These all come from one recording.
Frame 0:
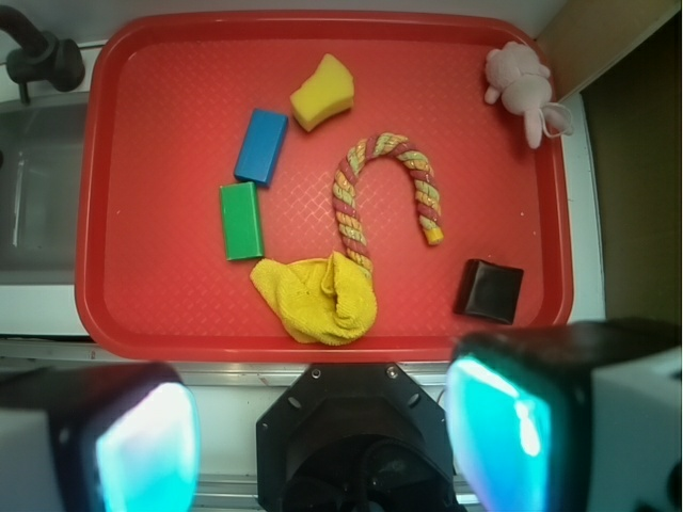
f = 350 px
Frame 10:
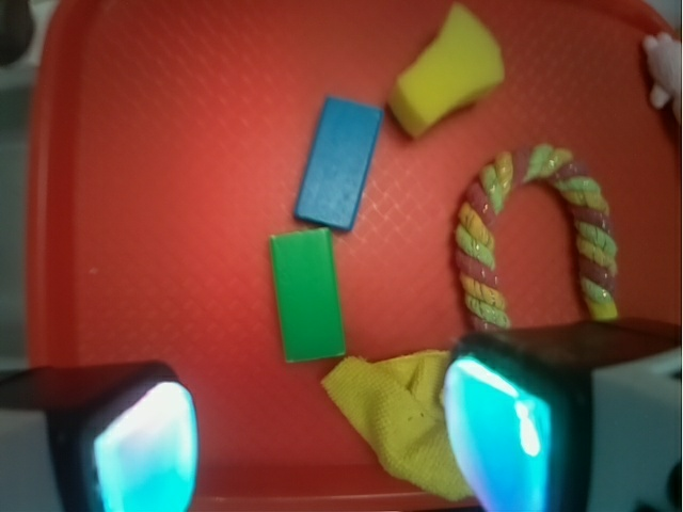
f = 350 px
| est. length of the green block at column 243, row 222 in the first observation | 5.9 cm. |
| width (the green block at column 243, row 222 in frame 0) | 3.0 cm. |
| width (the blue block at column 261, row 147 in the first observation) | 2.9 cm. |
